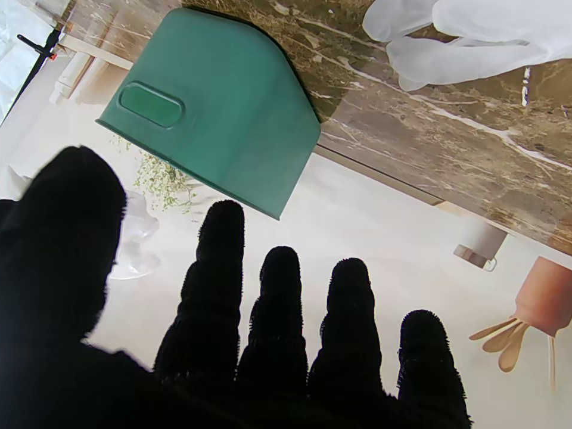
<question>What is the depth value of the glove located at (469, 37)? Use cm. Answer in a sentence.</question>
<answer>The distance from the camera to the glove located at (469, 37) is 17.6 centimeters.</answer>
<question>At what distance from the camera does the spot at (570, 222) appear? Use cm. Answer in a sentence.</question>
<answer>The distance from the camera to the spot at (570, 222) comes out to 35.8 centimeters.</answer>
<question>container visible?</question>
<answer>yes</answer>
<question>Between the spot at (214, 84) and the spot at (509, 220), how far is it? Use cm. Answer in a sentence.</question>
<answer>The Euclidean distance from the spot at (509, 220) to the spot at (214, 84) measures 40.0 centimeters.</answer>
